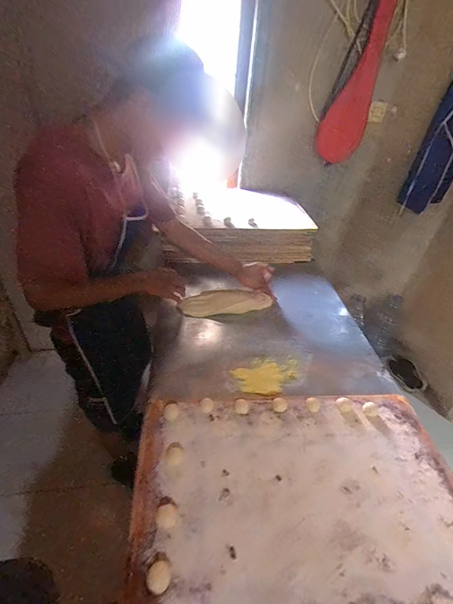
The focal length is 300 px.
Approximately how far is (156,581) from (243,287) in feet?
2.58

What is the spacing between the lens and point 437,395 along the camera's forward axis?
1.79 metres

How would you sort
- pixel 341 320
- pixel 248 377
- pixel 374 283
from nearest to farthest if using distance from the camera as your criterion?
pixel 248 377 < pixel 341 320 < pixel 374 283

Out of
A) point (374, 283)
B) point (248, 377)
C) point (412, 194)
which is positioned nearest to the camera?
point (248, 377)

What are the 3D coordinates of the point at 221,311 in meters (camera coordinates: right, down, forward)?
(-0.016, 0.030, 0.986)

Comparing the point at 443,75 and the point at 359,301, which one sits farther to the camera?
the point at 359,301

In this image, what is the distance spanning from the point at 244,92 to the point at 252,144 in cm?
22.6

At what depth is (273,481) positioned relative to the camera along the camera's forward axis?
0.56 meters

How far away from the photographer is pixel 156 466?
0.56 meters

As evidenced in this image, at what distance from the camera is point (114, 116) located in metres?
0.65

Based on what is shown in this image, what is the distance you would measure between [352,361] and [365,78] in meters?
1.30

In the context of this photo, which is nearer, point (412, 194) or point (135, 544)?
point (135, 544)

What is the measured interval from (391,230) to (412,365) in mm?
861

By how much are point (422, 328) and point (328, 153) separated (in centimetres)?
120.2

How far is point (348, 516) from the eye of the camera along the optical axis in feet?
1.73

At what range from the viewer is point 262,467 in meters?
0.58

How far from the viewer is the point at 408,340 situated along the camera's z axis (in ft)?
6.32

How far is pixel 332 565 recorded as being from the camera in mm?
470

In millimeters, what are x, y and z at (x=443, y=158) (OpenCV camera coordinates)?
(1066, -706, 1475)

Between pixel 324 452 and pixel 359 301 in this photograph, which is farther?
pixel 359 301

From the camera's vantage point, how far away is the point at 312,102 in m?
1.43

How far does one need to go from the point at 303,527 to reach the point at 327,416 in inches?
8.96

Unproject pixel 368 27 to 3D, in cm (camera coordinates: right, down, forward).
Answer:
(58.1, -112.1, 122.7)
